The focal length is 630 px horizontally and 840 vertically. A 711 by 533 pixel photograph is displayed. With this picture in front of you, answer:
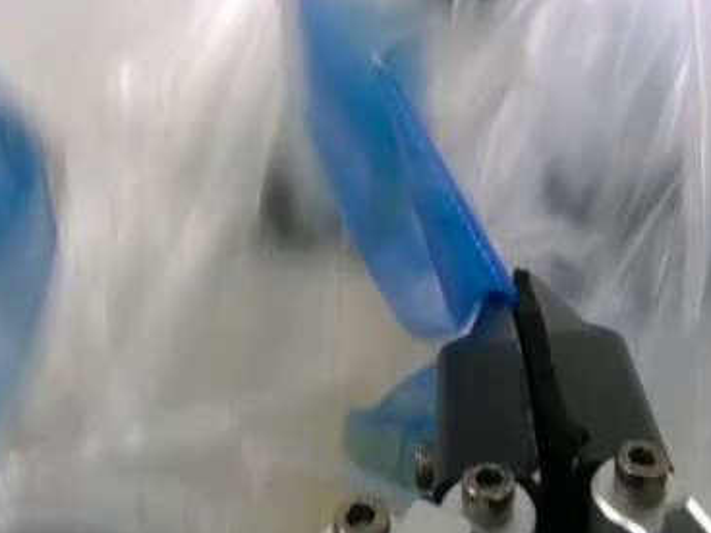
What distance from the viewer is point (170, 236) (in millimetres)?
303

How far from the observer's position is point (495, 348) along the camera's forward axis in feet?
0.369

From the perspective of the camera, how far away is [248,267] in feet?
0.922

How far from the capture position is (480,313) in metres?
0.126

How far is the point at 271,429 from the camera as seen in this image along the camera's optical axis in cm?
27.9

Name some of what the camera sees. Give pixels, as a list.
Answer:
- bag [402,209]

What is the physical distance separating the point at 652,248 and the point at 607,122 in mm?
31

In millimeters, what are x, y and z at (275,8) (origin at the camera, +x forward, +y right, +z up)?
(274, -32, 80)

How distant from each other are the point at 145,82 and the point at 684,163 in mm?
305

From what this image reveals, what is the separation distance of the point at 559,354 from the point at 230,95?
0.679 ft

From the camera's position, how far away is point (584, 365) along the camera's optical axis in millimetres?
104

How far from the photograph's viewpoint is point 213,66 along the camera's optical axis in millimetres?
288

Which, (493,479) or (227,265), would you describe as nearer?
(493,479)

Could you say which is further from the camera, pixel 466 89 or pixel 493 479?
pixel 466 89

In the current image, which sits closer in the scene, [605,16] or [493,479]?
[493,479]

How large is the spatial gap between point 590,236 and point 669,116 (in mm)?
32

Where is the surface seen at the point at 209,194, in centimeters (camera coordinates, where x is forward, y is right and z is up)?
(29.0, -6.2, 2.3)

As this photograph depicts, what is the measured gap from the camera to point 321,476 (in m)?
0.263
